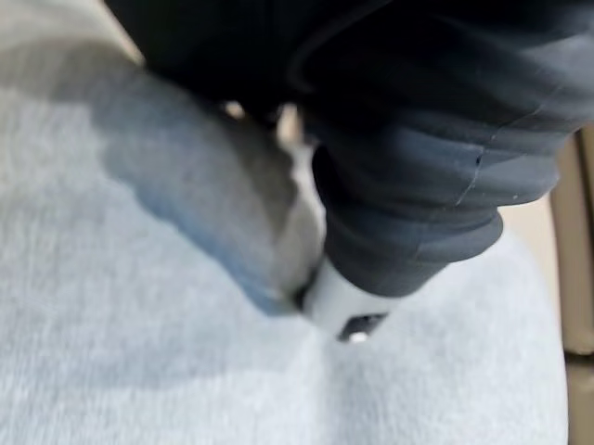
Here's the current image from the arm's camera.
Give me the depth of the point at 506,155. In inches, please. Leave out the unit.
2.7
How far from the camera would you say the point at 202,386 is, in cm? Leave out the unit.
8.9
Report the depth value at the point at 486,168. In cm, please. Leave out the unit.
7.0
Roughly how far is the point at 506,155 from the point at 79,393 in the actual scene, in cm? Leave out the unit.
12.5
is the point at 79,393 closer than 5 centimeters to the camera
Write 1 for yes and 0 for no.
0
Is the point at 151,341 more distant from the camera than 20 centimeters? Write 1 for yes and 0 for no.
0
